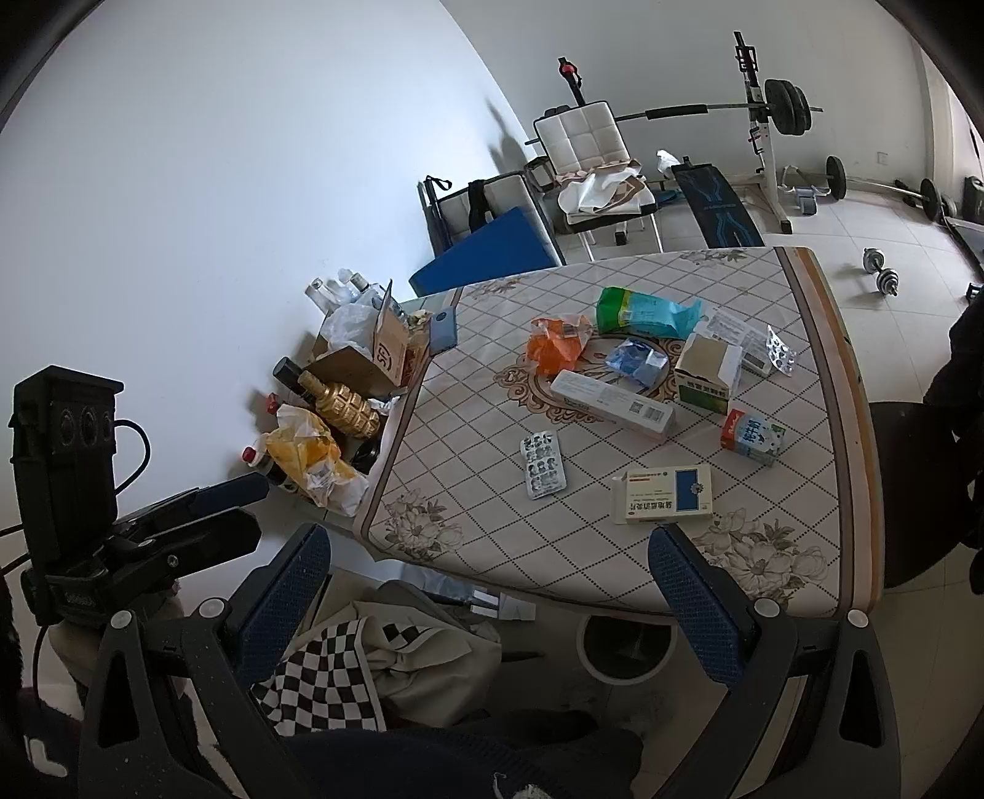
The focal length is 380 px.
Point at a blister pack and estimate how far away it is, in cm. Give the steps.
Pixel: (541, 464)
Opposite edges: (525, 468), (562, 460)
Apparent span = sqrt((562 - 525)^2 + (468 - 460)^2) = 38 px
Physical span ≈ 3.0 cm
Distance from the camera = focal length * physical span / apparent span = 380 * 3.0 / 38 = 30.0 cm
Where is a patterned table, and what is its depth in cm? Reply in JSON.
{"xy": [467, 511], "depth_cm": 29.9}
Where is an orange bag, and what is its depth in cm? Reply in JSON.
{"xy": [556, 346], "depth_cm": 32.5}
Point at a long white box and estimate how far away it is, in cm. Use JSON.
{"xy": [612, 406], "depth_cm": 27.8}
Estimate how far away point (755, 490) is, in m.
0.211
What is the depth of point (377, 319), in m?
0.383
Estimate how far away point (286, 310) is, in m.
0.447
